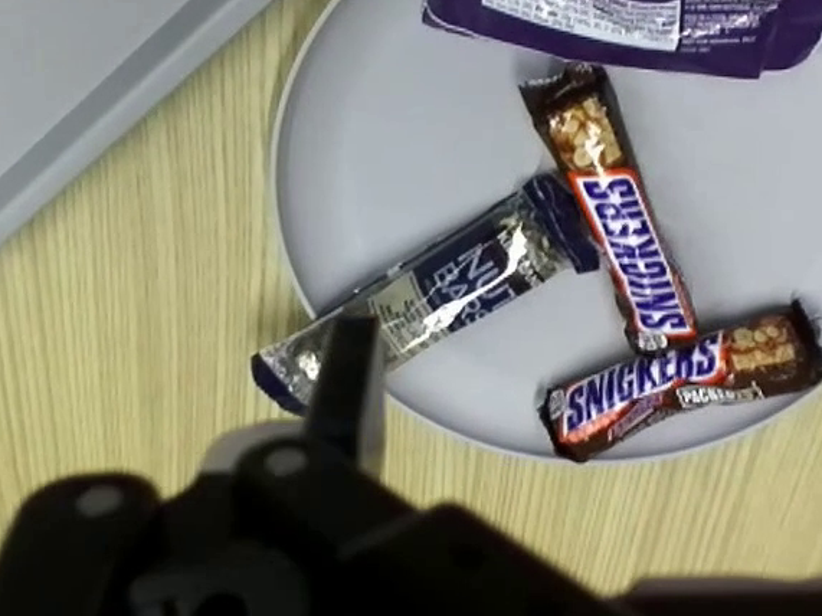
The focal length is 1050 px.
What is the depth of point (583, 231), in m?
0.42
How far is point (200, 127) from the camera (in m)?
0.43
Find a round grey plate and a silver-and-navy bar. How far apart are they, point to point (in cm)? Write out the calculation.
Round grey plate: pixel (804, 186), depth ≈ 42.6 cm
Silver-and-navy bar: pixel (438, 291), depth ≈ 43.1 cm
Gap in the image plane ≈ 15.5 cm
Depth gap = 43.1 − 42.6 = 0.5 cm
Total distance = √(gap in the image plane² + depth gap²) = √(15.5² + 0.5²) = 15.5 cm
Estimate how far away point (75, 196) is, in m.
0.45
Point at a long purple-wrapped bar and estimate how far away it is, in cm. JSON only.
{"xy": [624, 9], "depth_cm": 37.2}
